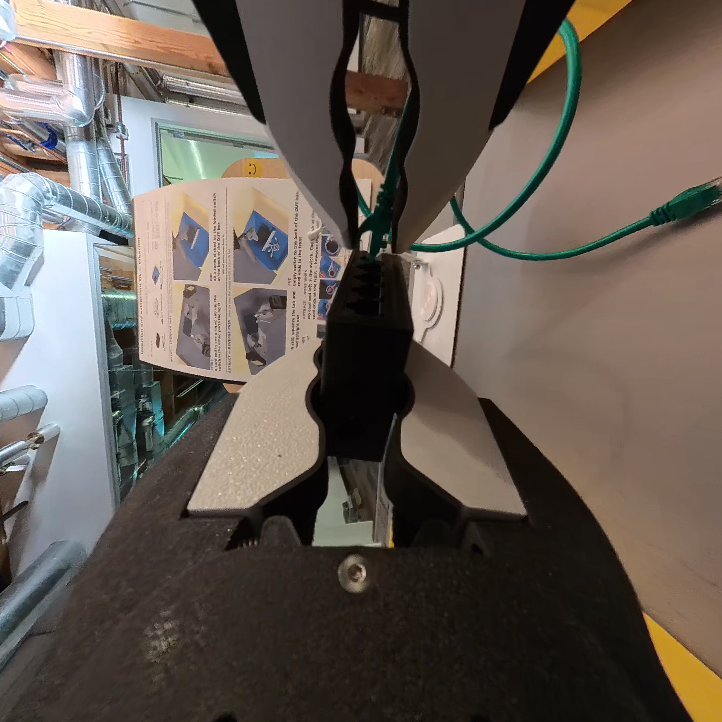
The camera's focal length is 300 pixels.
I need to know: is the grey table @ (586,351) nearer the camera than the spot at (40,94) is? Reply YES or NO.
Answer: YES
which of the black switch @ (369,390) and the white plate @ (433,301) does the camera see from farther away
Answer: the white plate
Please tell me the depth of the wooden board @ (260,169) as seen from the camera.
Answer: 0.408 m
